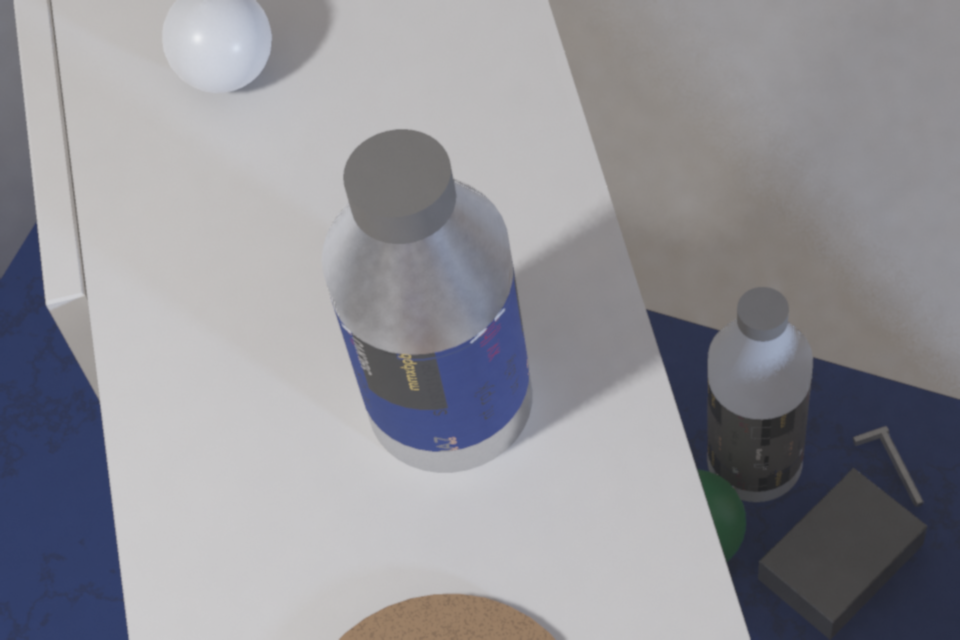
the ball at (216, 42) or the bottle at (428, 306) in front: the bottle
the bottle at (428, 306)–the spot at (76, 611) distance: 30.9 inches
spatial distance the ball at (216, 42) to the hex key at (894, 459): 27.7 inches
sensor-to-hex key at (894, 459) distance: 48.7 inches
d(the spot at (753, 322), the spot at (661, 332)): 9.0 inches
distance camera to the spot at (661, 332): 51.7 inches
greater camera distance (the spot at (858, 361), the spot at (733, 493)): the spot at (858, 361)
